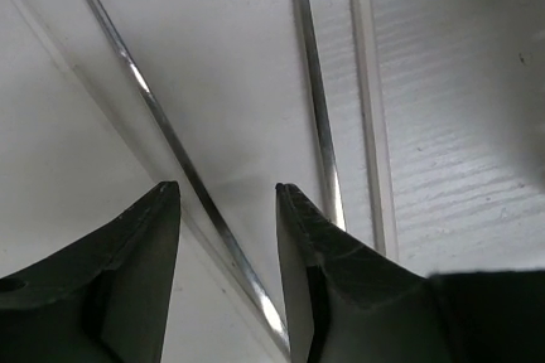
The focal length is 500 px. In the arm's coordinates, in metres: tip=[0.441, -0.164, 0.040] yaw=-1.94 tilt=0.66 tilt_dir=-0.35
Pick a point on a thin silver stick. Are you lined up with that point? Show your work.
Thin silver stick: at (303, 9)
Going straight down, the gripper lands at: (227, 170)
Gap right in the picture ≈ 0.025 m
Gap up in the picture ≈ 0.055 m
Picture right, in the arm's axes = (cos(yaw), sin(yaw)) = (cos(-1.94), sin(-1.94)) = (-0.361, -0.933)
Picture up, in the arm's axes = (-sin(yaw), cos(yaw)) = (0.933, -0.361)
Move = gap right · picture right + gap up · picture up = 0.025 · (-0.361, -0.933) + 0.055 · (0.933, -0.361) = (0.042, -0.043) m
New position = tip + move = (0.441, -0.164) + (0.042, -0.043) = (0.483, -0.207) m
Distance to move = √(0.042² + (-0.043)²) = 0.060 m
Lined up (within 0.02 m)? 0.060 ≥ 0.02, so no
